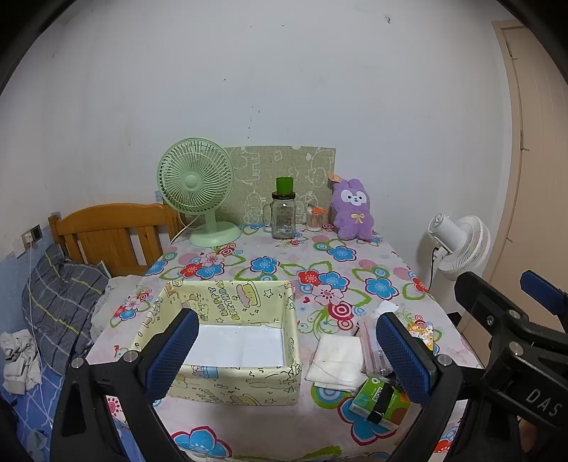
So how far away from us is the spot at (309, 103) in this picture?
62.5 cm
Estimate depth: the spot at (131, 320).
34.6 cm
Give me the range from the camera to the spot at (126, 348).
28.3 cm
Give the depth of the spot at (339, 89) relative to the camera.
59.7 cm
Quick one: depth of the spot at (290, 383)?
20.0 cm
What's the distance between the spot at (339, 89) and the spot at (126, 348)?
92.7 cm
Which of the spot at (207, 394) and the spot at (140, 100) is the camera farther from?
The spot at (140, 100)
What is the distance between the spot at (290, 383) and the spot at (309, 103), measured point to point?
77.0 cm
